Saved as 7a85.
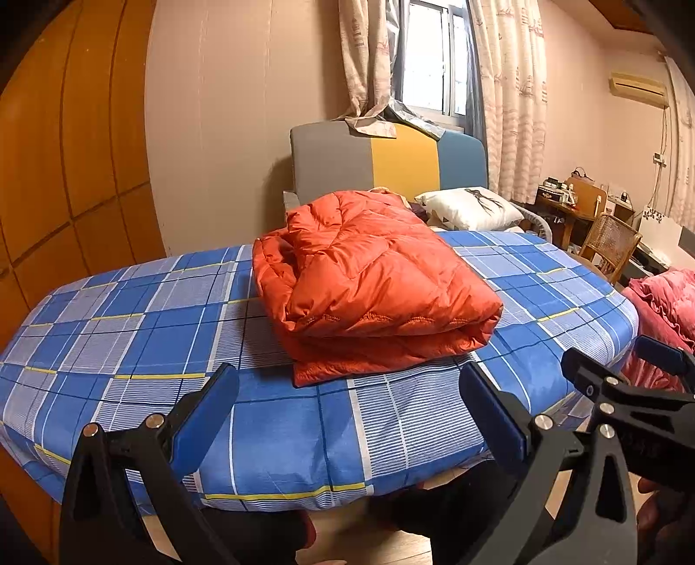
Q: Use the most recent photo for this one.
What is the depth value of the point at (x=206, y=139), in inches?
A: 49
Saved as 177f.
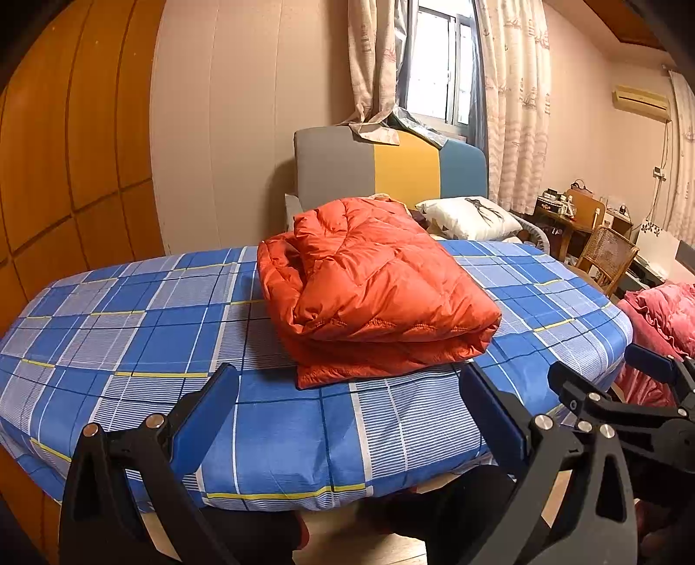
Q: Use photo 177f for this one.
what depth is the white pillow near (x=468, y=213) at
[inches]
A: 43
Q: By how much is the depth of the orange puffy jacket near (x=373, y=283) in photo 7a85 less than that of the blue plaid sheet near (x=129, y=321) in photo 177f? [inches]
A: 5
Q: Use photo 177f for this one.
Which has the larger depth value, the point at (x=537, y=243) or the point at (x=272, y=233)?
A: point at (x=272, y=233)
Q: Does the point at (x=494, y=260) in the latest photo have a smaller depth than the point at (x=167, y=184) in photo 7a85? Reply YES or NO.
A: YES.
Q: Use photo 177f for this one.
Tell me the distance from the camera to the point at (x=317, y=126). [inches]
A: 54
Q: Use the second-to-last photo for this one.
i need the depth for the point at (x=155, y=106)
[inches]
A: 40
